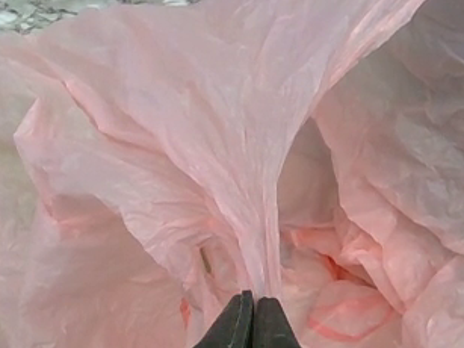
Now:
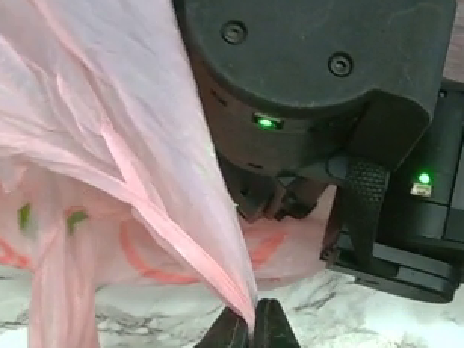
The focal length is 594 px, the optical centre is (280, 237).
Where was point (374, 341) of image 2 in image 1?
out of view
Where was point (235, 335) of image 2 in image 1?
on the gripper
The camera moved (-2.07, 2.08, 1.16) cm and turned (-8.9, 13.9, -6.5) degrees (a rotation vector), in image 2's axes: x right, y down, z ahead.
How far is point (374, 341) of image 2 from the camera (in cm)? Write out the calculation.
In image 1: out of view, so can't triangulate
Depth: about 39.1 cm
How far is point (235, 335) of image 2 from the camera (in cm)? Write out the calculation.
In image 1: it moves with the camera, so can't triangulate
Depth: about 11.4 cm
